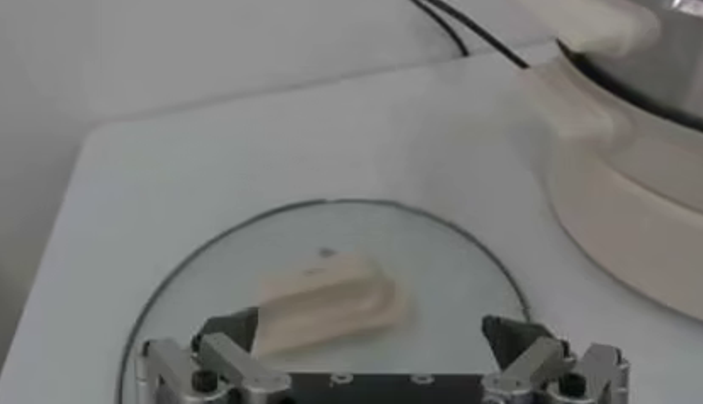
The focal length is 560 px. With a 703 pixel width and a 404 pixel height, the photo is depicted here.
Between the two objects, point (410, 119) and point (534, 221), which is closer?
point (534, 221)

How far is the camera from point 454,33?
0.663m

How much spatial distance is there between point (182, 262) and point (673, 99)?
1.176ft

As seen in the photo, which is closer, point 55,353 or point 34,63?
point 55,353

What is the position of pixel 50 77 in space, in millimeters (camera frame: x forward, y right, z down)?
(592, -326, -135)

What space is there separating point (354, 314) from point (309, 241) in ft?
0.349

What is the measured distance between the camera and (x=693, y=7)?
273 mm

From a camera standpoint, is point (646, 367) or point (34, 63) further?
point (34, 63)

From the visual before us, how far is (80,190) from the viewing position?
0.541 metres

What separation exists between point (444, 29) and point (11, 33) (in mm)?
470

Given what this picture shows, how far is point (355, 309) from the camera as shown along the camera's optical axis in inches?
14.13

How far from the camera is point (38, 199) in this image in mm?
675

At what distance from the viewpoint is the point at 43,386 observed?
381mm

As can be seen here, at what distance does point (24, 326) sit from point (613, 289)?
17.21 inches

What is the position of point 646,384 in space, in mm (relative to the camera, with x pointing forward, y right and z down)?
(345, 180, 111)

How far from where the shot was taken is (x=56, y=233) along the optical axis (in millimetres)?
497

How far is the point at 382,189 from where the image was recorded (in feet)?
1.652

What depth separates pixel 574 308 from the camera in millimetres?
392

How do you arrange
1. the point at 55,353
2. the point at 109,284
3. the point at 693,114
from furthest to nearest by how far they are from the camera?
1. the point at 109,284
2. the point at 55,353
3. the point at 693,114

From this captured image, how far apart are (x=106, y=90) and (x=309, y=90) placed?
0.748ft

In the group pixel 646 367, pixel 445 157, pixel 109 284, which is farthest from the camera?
pixel 445 157

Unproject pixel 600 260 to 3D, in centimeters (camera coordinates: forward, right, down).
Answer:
(40.4, 17.9, 4.2)

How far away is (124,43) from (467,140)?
1.231 feet
